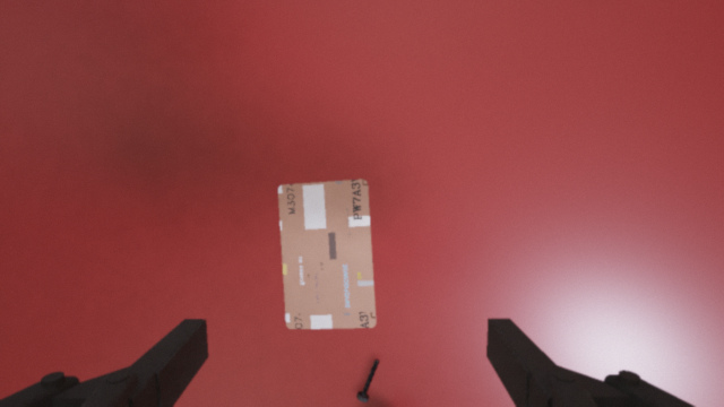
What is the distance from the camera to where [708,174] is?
21.6 cm

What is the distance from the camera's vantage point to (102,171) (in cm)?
26.9

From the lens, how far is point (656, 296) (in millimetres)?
220

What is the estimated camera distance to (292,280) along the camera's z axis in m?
0.249

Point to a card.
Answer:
(327, 254)

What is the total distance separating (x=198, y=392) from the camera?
0.851 ft

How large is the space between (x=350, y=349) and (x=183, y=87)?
7.44 inches

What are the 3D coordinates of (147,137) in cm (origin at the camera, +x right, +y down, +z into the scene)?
(-13.5, -4.2, 26.4)

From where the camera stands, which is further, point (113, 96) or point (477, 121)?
point (113, 96)

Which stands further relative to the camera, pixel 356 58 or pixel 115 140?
pixel 115 140

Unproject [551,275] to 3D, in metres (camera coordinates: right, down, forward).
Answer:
(0.103, 0.039, 0.228)

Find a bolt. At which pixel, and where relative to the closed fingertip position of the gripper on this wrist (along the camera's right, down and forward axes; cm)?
(363, 393), offset (0.6, 6.4, 10.0)

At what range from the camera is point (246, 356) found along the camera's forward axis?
10.03 inches

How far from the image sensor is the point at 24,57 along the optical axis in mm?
277

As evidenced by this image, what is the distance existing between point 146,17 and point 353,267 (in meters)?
0.203

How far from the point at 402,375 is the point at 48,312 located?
9.18 inches

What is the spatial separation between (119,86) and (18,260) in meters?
0.135

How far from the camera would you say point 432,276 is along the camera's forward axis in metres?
0.238
